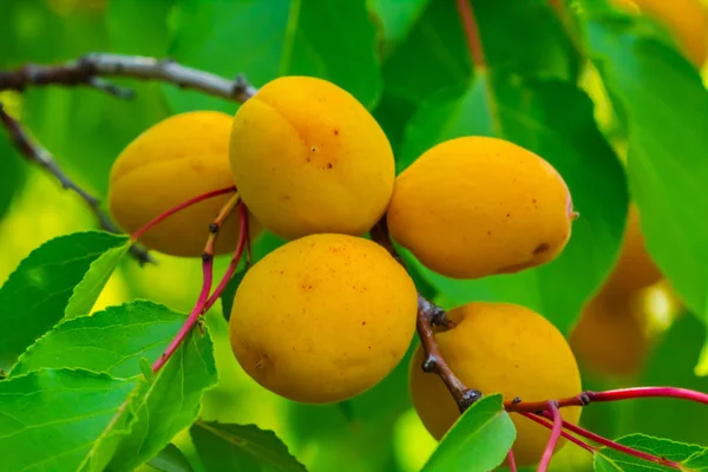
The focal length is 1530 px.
Prompt: does the apricot @ (482, 209) sit further than 30 centimetres away from the lens
Reply YES or NO.
Response: YES.

Prompt: Could you tell me how far apart the apricot stem @ (209, 275) and the apricot @ (482, 209) really are in centimeters?
Response: ~6.9 centimetres.

Prompt: Give the 3D distance separating the sunlit leaf @ (105, 340) and the cluster of apricots @ (339, 268). Measure in centimeters.
Response: ~5.7 centimetres.

Prompt: What distance separates pixel (569, 260) from the brown woody branch @ (427, 333) in centimeters?
Response: ~13.3 centimetres.

Prompt: Please report the distance between the lens and the brown woody branch @ (427, 333). Measure in centimeters.
Response: ~37.8 centimetres.

Prompt: I'd like the distance from the camera to the sunlit leaf @ (105, 340). Measure in centimeters.
Response: ~35.8 centimetres.

Prompt: In this picture, how far from the camera is the apricot stem @ (209, 275) in centimeters?
Response: ~37.1 centimetres.

Prompt: In three-dimensional space, how far apart are pixel (122, 197) and pixel (146, 358) in centimeters?
Response: ~7.2 centimetres.

